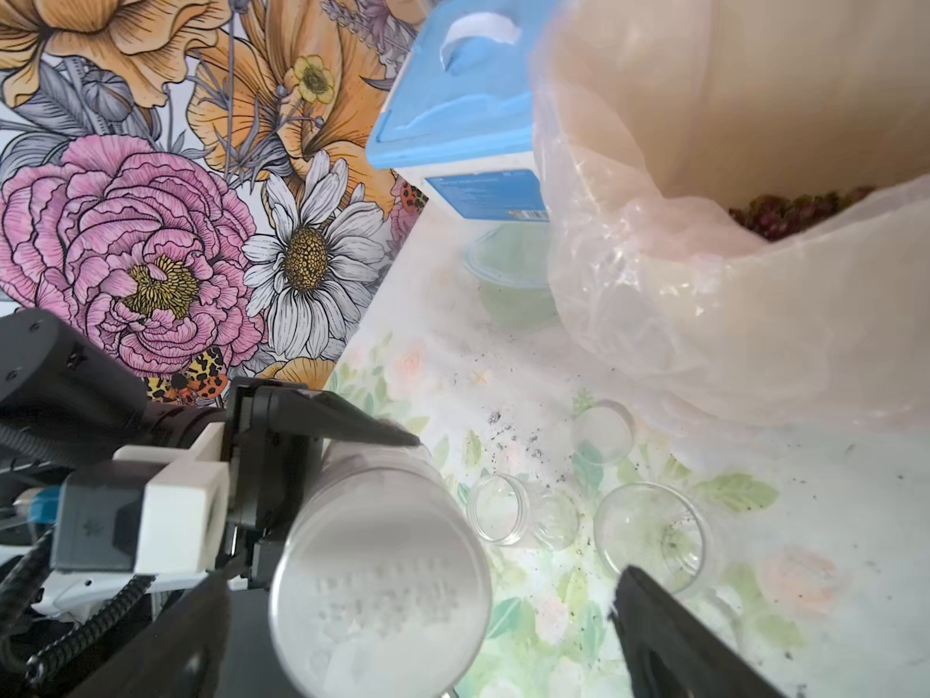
the lined bin at (747, 120) left/right of gripper:
right
the lined bin at (747, 120) offset above or below gripper aim (wrist camera):
up by 110 mm
forward distance from the jaw tips along the gripper's pointing direction to the lined bin at (747, 120):
277 mm
